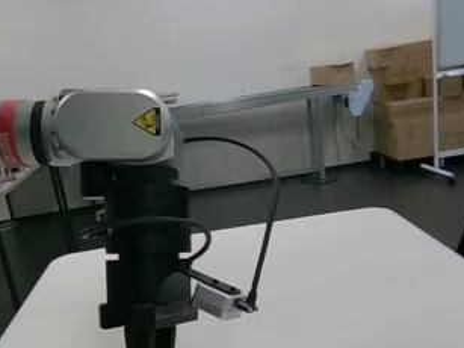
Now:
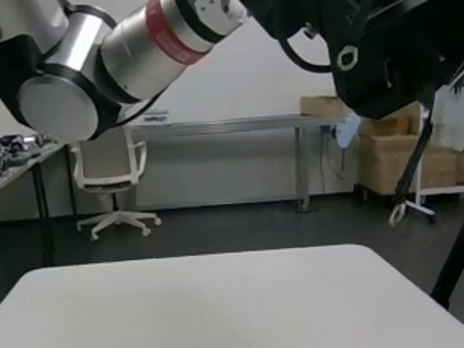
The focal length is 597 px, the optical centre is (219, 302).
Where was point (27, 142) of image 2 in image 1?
hidden
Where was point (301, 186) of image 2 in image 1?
[316, 159]
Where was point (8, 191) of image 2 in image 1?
[26, 186]
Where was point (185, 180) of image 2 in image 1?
[199, 162]
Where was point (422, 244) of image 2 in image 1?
[443, 207]
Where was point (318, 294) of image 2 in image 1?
[341, 257]
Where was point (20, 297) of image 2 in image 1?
[50, 282]
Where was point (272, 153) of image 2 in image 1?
[285, 127]
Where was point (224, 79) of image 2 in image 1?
[231, 56]
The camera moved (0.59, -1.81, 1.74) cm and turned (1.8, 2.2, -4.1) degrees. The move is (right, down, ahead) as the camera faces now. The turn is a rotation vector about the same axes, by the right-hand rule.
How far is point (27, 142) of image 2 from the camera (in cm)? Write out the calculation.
In image 1: hidden, so can't triangulate
Estimated depth ≈ 446.2 cm
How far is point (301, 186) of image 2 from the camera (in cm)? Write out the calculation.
In image 1: (316, 159)
Lens distortion: small
Without the rotation = (316, 159) rotated by (-1.8, -2.2, 4.1) degrees = (301, 186)
Parallax in x = 301 - 301 = 0 px, too small to triangulate
Estimated depth ≈ 528.4 cm
